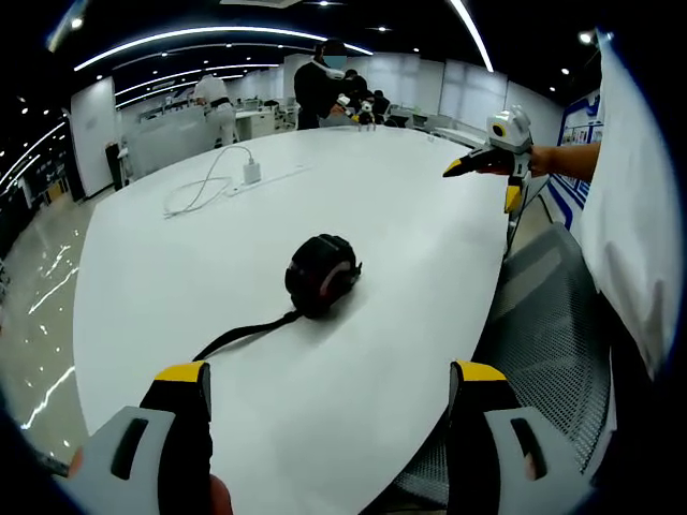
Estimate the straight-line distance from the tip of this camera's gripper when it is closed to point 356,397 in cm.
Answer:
11.6

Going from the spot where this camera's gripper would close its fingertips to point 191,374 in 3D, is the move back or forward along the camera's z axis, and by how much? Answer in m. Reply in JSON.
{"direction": "back", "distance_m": 0.041}

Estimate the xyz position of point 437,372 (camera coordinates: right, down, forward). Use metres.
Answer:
(0.114, 0.128, 0.219)

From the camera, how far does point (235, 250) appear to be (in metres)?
0.349

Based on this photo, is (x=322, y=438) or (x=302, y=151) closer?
(x=322, y=438)

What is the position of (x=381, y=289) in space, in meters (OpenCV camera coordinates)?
(0.061, 0.039, 0.309)

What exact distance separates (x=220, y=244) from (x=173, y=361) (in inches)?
8.64

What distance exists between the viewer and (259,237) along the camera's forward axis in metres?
0.377

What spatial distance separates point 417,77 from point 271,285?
6.005 metres

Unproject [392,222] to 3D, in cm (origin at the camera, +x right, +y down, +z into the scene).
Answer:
(10.9, -7.6, 44.1)

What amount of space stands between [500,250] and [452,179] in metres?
0.412

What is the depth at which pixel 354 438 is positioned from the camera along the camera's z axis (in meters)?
0.169

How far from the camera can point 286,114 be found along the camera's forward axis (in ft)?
14.145

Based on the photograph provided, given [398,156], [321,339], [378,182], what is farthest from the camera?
[398,156]

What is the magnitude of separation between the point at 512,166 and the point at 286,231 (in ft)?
1.422

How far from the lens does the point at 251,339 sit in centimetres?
23.6

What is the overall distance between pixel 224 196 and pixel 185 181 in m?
0.251

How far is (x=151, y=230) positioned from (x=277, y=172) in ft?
1.279

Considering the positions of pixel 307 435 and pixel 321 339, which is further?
pixel 321 339

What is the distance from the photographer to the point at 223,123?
2.120 m

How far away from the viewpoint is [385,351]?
23.9 centimetres

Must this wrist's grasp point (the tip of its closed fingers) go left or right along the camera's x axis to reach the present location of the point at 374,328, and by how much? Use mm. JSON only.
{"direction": "right", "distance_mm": 40}

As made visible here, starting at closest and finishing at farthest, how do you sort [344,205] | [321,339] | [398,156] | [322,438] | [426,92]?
1. [322,438]
2. [321,339]
3. [344,205]
4. [398,156]
5. [426,92]

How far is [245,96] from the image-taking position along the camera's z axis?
4906 millimetres

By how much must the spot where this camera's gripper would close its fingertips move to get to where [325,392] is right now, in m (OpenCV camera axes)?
(-0.015, 0.073, 0.085)

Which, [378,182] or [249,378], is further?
[378,182]

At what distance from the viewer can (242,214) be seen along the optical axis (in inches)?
17.13
